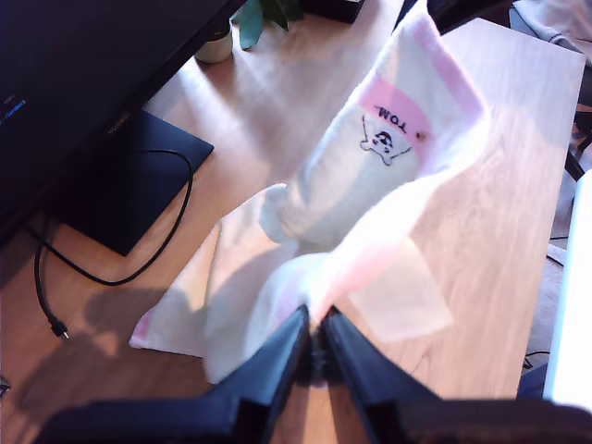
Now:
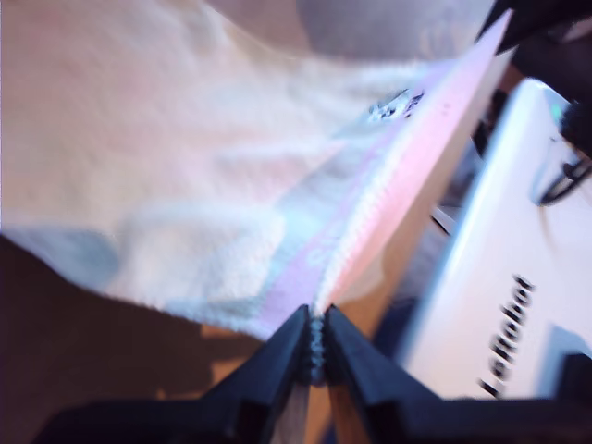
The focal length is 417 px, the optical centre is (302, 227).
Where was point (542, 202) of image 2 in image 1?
out of view
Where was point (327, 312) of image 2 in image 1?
on the gripper
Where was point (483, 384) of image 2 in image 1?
out of view
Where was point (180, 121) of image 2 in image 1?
hidden
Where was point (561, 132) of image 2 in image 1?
out of view
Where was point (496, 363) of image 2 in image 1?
out of view
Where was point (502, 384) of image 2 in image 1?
out of view
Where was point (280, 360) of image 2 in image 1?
on the gripper
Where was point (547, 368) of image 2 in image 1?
out of view
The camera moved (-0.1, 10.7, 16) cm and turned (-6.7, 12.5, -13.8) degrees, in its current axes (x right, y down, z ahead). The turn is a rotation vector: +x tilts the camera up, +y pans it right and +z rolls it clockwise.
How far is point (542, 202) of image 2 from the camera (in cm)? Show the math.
In image 1: out of view, so can't triangulate
Depth ≈ 40.4 cm
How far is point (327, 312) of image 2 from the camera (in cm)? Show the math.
In image 1: it moves with the camera, so can't triangulate
Depth ≈ 12.3 cm
